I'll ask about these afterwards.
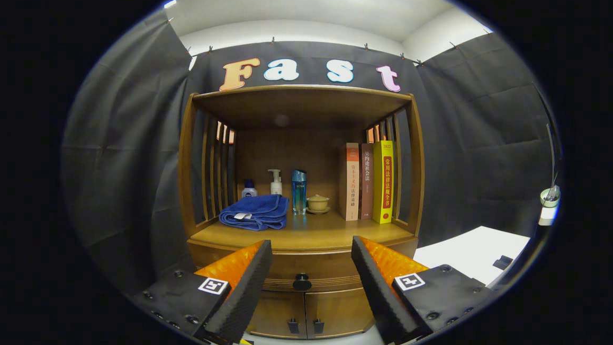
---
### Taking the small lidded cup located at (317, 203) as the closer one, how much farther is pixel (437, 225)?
Approximately 13.2 in.

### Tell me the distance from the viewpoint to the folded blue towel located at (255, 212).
Approximately 17.8 in.

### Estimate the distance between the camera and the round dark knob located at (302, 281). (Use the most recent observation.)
Approximately 11.6 in.

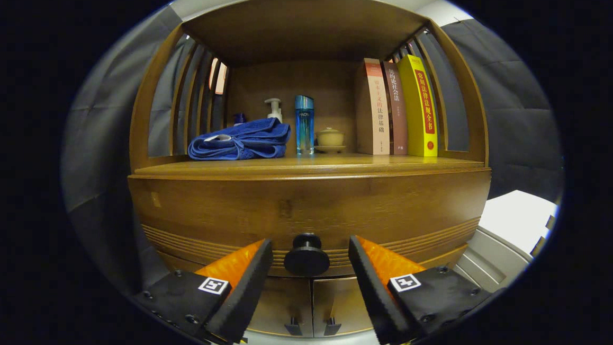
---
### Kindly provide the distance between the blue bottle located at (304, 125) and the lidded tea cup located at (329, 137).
Approximately 3.1 in.

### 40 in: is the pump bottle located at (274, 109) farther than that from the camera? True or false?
False.

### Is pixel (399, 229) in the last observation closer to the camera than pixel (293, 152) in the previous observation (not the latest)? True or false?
True.

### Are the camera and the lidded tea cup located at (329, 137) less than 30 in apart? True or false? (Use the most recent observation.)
True.

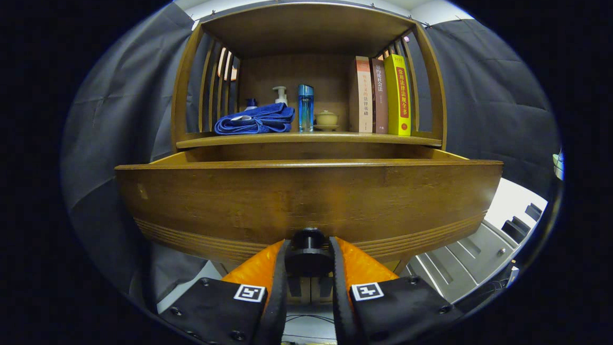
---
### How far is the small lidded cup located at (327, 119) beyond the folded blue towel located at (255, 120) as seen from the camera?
Approximately 6.4 in.

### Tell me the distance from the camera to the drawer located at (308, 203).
Approximately 5.7 in.

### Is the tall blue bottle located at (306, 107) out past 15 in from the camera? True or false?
True.

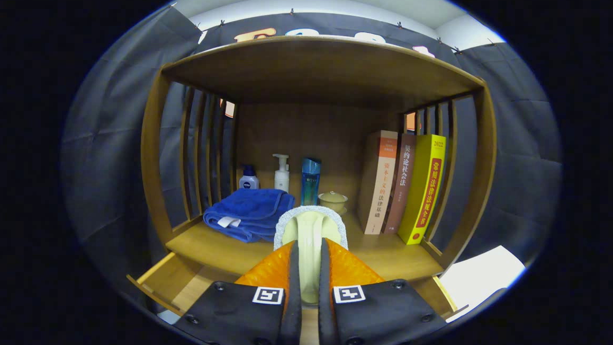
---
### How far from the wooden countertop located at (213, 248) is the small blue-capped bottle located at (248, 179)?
Approximately 11.0 in.

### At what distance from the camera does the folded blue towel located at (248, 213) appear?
Approximately 13.4 in.

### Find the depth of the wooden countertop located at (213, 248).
Approximately 10.7 in.

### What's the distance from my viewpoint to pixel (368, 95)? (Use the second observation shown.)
Approximately 13.3 in.

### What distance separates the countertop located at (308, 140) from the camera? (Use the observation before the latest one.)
Approximately 10.8 in.

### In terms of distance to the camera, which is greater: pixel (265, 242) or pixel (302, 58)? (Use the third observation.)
Pixel (302, 58).

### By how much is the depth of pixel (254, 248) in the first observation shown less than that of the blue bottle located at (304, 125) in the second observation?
12.6 in.

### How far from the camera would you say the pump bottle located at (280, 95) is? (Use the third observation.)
Approximately 21.4 in.

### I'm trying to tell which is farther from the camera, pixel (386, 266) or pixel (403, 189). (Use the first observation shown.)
Pixel (403, 189).

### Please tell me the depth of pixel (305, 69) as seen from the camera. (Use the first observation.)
Approximately 40.1 in.

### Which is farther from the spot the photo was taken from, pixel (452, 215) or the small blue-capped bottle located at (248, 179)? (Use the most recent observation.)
Pixel (452, 215).

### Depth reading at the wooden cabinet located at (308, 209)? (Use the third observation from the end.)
Approximately 6.3 in.

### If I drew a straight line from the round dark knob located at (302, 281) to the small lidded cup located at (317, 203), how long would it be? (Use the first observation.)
Approximately 13.3 in.

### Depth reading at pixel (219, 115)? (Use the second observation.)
Approximately 18.2 in.

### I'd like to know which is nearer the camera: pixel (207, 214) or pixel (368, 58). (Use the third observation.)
Pixel (207, 214).

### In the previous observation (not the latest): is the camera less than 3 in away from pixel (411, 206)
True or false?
False.

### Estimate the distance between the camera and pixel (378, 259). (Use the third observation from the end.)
Approximately 3.9 in.

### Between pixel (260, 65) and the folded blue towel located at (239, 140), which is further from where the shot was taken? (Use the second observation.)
Pixel (260, 65).

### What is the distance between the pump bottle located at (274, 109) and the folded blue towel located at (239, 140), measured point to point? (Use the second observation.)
Approximately 10.0 in.

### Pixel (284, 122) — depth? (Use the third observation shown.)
Approximately 15.2 in.

